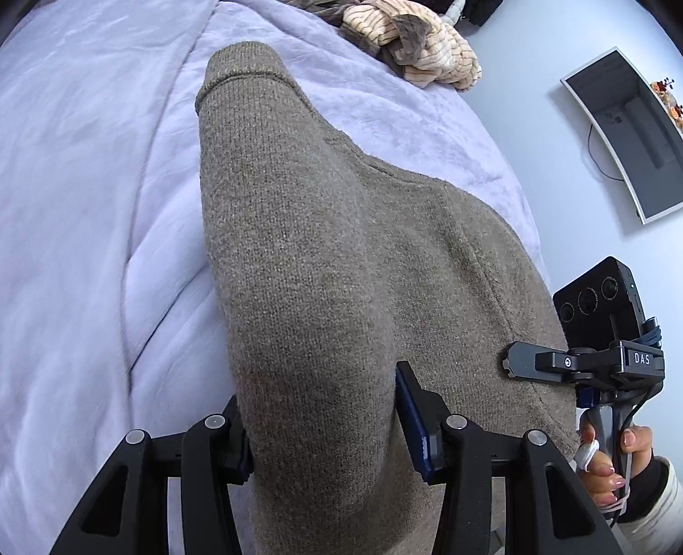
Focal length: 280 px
How far back from point (154, 444) is point (120, 193) along the optical axis?
Answer: Just about 4.5 inches.
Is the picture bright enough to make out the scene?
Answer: Yes, the scene is well lit and easy to make out.
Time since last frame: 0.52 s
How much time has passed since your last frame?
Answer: 0.52 s
What depth does the camera see point (281, 189) at?
Answer: The camera is 3.3 inches from point (281, 189).
What's the z-distance of the taupe knit sweater located at (316, 267) from the camera?
Answer: It's 3.1 inches away.
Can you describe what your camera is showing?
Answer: A grey-brown knitted garment is held up by black gripper fingers over a bed-like surface with a pale lavender cover, while a person's hand holds another gripper device at the right and a screen hangs on the wall behind.
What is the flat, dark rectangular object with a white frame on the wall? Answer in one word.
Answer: Screen
